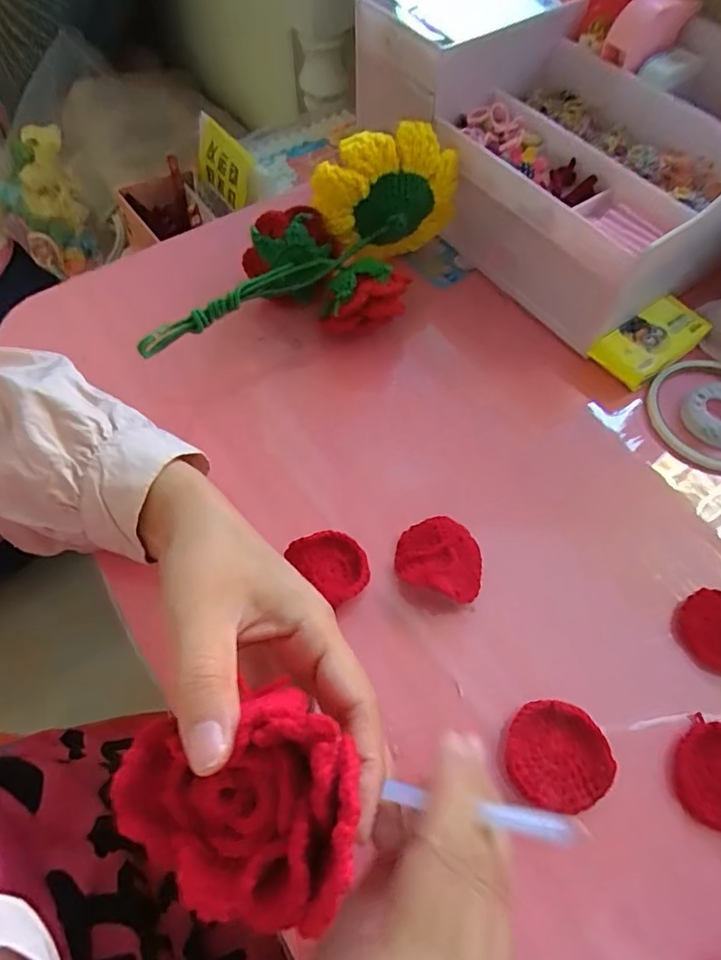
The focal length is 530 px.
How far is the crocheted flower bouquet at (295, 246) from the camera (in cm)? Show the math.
Edge pixels: (152, 356), (403, 120)
True size ≈ 23.4 cm
Apparent size = √((403 - 152)² + (356 - 120)²) = 345 px
Distance from the camera = focal length × true size / apparent size = 530 × 23.4 / 345 = 35.9 cm
